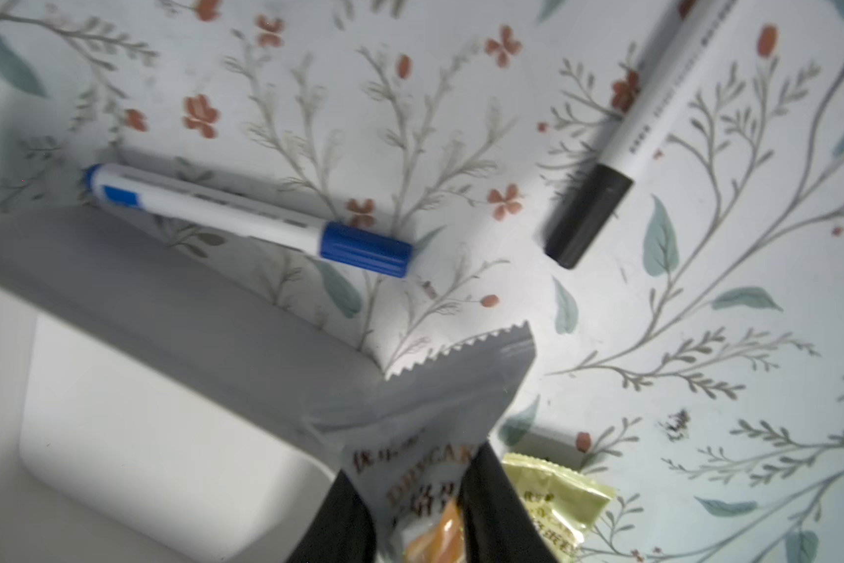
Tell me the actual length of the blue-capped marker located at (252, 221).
Around 143 mm long.
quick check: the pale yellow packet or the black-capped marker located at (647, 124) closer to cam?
Going with the black-capped marker.
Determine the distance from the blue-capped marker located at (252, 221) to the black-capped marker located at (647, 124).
Best guess: 155 mm.
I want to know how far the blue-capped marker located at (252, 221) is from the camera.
The camera is 139 mm from the blue-capped marker located at (252, 221).
